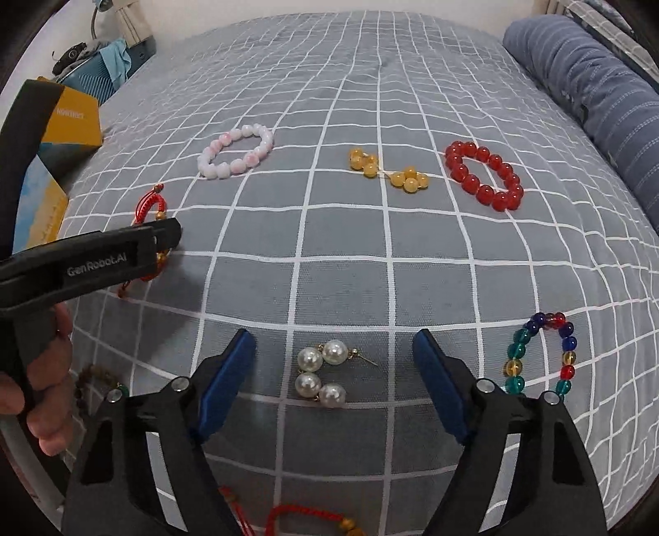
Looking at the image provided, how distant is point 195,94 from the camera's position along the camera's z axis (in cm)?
31.9

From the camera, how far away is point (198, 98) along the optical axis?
30.1 cm

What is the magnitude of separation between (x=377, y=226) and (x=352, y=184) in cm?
3.9

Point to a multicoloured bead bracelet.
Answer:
(540, 354)

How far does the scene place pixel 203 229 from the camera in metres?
0.150

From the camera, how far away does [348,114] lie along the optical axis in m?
0.225

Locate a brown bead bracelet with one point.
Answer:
(98, 381)

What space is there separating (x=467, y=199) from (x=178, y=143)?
293 millimetres

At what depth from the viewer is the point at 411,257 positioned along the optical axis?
137 mm

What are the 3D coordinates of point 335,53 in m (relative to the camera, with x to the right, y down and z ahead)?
(-0.002, -0.448, 0.387)

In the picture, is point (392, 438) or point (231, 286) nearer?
point (392, 438)

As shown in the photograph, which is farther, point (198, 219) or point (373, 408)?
point (198, 219)

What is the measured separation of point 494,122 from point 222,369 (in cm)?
36.3

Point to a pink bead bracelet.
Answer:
[237,150]

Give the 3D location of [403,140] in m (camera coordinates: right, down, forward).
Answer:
(0.058, -0.111, 0.195)

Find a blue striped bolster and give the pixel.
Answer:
(597, 95)

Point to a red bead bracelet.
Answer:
(486, 175)

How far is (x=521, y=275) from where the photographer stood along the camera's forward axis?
13.0 cm

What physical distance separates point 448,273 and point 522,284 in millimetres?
54

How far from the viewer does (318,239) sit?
144 millimetres

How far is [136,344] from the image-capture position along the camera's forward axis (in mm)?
116

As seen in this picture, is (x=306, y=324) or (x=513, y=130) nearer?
(x=306, y=324)
